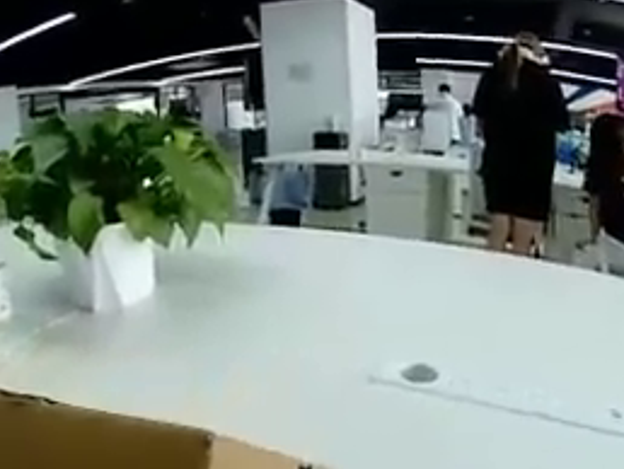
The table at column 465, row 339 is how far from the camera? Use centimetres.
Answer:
Around 58.7 cm.
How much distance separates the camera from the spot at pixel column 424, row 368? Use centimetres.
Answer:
Around 51.4 cm.
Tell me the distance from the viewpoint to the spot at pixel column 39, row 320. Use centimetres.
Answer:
Around 66.5 cm.
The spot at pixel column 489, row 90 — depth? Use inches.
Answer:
Around 101.5 in.
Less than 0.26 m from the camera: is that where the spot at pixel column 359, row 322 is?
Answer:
No.
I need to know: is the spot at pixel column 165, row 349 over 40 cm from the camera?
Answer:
Yes.
